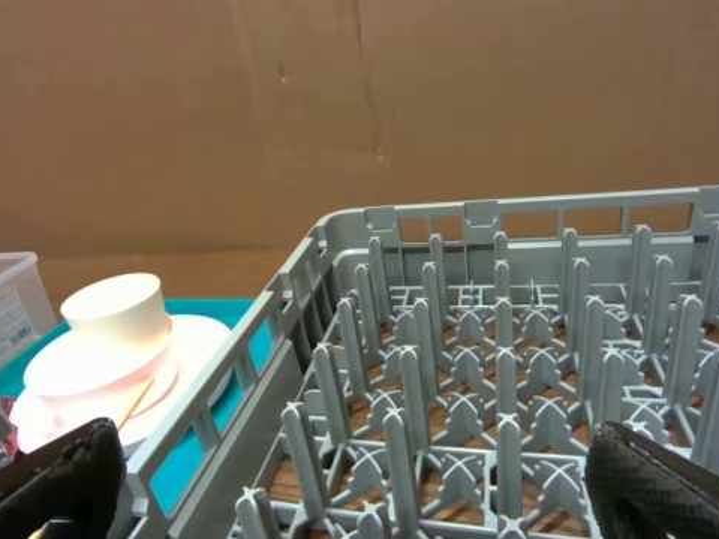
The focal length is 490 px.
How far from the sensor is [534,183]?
22.12 inches

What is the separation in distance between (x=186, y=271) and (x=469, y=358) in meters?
0.45

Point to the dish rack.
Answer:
[553, 345]

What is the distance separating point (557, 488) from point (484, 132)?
397 millimetres

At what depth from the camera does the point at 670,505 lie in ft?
0.24

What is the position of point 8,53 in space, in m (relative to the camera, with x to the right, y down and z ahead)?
(-0.492, -0.303, 0.665)

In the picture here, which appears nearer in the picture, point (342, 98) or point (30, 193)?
point (342, 98)

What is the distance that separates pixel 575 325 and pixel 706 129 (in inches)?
11.49

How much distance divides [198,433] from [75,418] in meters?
0.17

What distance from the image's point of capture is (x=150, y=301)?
38.4cm

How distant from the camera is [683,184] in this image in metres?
0.52

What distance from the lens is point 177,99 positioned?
628 millimetres

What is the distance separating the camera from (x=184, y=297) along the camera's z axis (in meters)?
0.60

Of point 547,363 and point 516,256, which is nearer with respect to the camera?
point 547,363

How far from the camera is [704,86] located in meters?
0.48

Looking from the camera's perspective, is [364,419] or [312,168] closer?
[364,419]

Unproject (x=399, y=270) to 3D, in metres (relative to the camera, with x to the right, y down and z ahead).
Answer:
(0.040, 0.001, 0.486)

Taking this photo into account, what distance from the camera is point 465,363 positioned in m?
0.36
